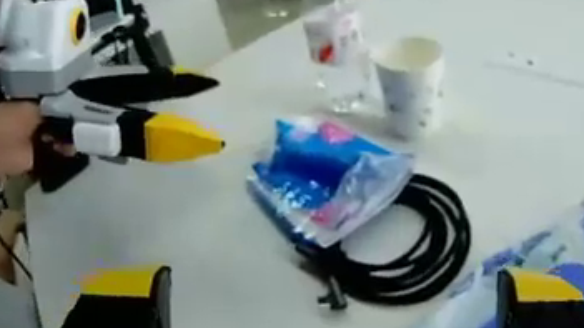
Operator: To pick up the cup, how wide is it across? Tell me briefly.
Robot: I'd estimate 2.1 inches.
Operator: Longest side of the cup — how long? Tell me briefly.
Robot: Around 3.8 inches, longest side.
Operator: The bottle or the cup, which one's closer? Tell me briefly.
Robot: It looks like the cup is nearer.
